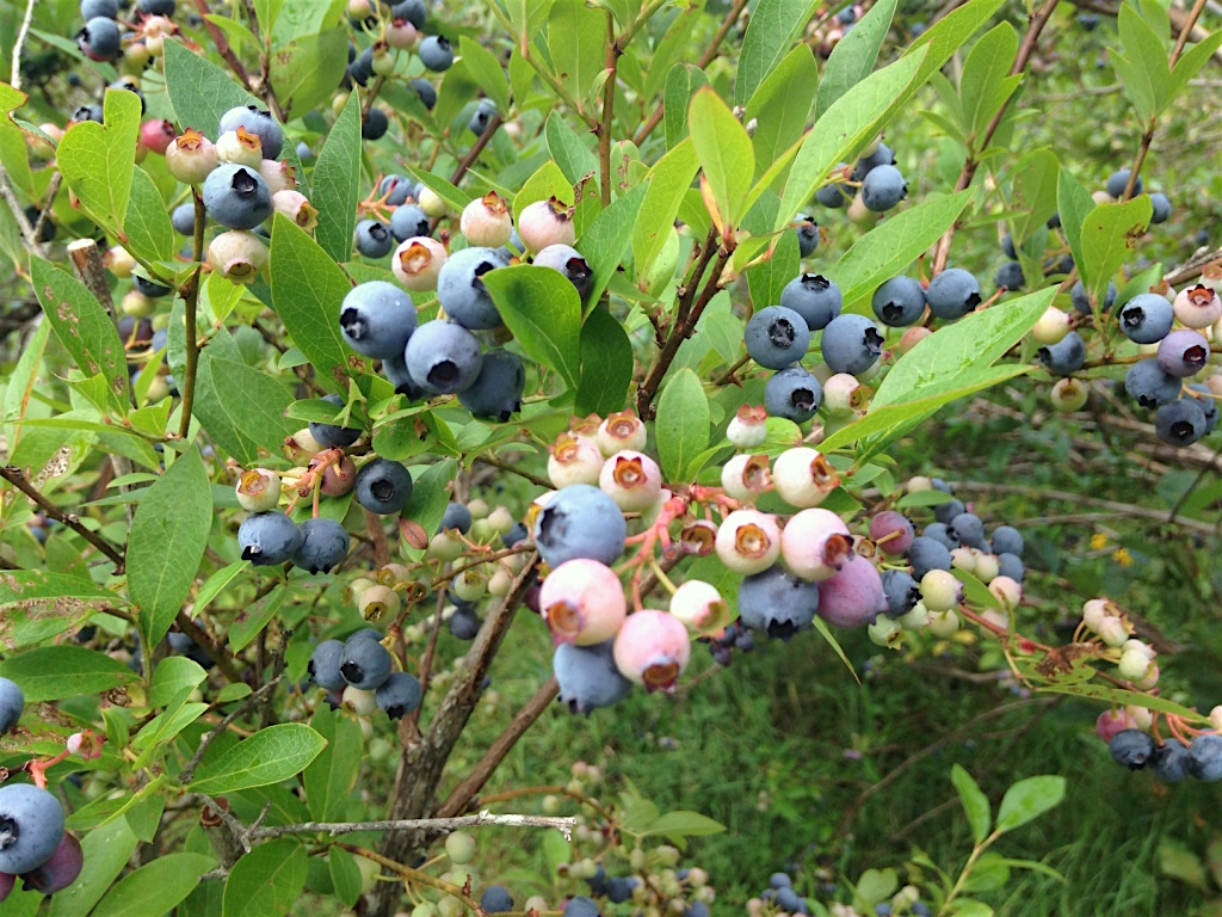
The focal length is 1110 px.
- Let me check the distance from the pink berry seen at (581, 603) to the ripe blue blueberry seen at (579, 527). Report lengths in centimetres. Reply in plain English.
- The distance separating the pink berry seen at (581, 603) and the ripe blue blueberry seen at (579, 527) is roughly 1.2 cm.
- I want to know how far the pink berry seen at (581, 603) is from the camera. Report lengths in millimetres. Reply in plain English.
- The distance from the camera to the pink berry seen at (581, 603) is 160 mm.
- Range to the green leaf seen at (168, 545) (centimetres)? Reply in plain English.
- The distance from the camera to the green leaf seen at (168, 545) is 24.9 cm.
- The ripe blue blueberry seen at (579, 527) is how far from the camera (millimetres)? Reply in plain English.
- The estimated depth of the ripe blue blueberry seen at (579, 527) from the camera is 166 mm.
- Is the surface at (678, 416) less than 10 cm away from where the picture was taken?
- No
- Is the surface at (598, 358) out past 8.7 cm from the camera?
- Yes
